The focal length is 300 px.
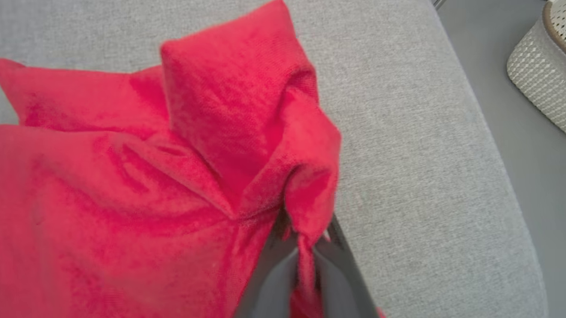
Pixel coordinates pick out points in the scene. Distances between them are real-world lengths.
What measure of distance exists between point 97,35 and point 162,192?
11.9 centimetres

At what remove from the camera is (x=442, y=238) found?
16.6 centimetres

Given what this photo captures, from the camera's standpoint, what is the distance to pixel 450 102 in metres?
0.190

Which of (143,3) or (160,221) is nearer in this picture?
(160,221)

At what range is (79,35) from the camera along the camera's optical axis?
196 millimetres

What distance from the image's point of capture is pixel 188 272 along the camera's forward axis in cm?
14.3

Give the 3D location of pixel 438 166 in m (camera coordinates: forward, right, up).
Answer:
(0.178, 0.097, -0.005)

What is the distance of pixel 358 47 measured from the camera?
198mm

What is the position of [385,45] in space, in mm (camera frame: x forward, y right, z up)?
(199, 69, 76)

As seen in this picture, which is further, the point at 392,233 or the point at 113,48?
the point at 113,48

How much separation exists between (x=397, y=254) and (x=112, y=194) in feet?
0.519

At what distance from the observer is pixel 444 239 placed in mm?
165

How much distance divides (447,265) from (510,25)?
0.756 metres

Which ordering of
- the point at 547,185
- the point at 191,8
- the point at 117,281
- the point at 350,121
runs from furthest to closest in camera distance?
the point at 547,185
the point at 191,8
the point at 350,121
the point at 117,281

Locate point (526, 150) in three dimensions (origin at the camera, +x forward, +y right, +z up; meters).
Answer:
(0.563, 0.490, 0.018)

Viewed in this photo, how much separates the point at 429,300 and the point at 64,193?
207 mm

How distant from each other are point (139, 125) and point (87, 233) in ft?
0.208

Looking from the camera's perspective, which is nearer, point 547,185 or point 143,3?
point 143,3

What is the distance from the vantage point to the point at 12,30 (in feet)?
0.649

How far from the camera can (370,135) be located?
0.593 ft

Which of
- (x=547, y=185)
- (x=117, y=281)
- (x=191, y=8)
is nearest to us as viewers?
(x=117, y=281)

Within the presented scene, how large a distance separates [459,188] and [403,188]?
35mm

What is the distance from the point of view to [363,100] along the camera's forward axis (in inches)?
7.35
